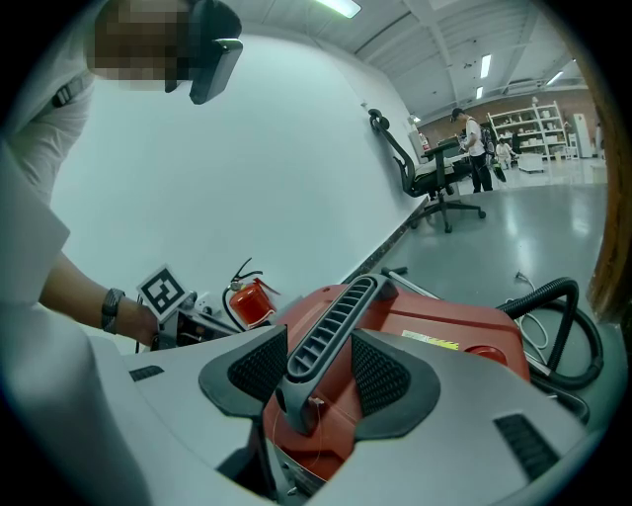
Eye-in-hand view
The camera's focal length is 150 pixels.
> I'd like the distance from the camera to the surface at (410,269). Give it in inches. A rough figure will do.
32 inches
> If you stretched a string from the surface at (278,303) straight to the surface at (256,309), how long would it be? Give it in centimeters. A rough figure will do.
19 centimeters
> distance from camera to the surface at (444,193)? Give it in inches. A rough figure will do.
43 inches
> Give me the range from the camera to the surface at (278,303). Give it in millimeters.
653 millimeters
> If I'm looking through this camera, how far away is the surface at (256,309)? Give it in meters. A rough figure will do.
0.47 meters
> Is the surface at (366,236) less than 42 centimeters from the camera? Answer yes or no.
no
